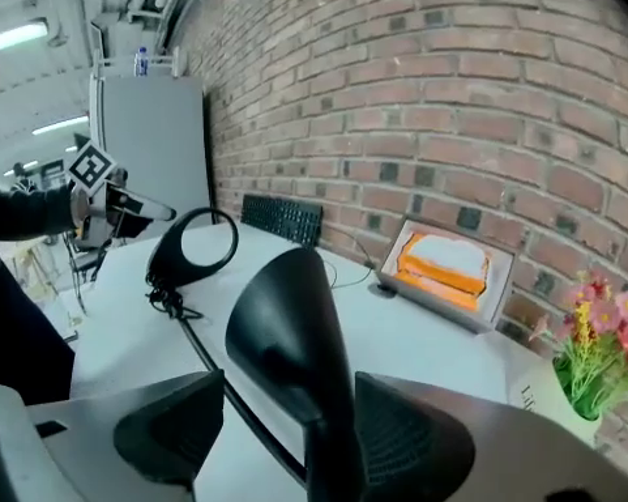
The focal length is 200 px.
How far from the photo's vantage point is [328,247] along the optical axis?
0.590m

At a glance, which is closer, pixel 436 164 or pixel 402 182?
pixel 436 164

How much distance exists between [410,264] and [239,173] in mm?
816

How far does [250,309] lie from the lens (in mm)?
138

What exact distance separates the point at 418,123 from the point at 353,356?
1.428 ft

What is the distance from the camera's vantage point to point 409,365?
8.71 inches

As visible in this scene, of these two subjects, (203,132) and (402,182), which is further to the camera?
(203,132)

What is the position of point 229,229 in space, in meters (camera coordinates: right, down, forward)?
(-0.340, -0.094, 0.754)

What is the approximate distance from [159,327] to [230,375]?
6.21 inches

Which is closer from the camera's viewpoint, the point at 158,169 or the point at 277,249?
the point at 277,249

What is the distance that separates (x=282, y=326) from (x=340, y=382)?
59 mm

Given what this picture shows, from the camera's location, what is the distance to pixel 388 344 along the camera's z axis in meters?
0.255

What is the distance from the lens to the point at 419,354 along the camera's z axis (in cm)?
23.8

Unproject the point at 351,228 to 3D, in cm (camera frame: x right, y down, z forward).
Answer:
(9.9, -6.0, 52.2)

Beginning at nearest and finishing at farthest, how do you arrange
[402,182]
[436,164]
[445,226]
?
[445,226], [436,164], [402,182]

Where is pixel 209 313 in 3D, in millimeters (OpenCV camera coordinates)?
(-169, 99, 281)

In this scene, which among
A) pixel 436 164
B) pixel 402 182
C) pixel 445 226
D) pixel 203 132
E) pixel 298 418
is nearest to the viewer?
pixel 298 418

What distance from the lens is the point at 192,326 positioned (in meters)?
0.247

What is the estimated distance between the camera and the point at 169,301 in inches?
9.18

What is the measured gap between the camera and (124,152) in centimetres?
60.5

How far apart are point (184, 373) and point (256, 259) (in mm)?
339

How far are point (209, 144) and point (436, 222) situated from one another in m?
1.209

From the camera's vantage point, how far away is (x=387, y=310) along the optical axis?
0.332 meters
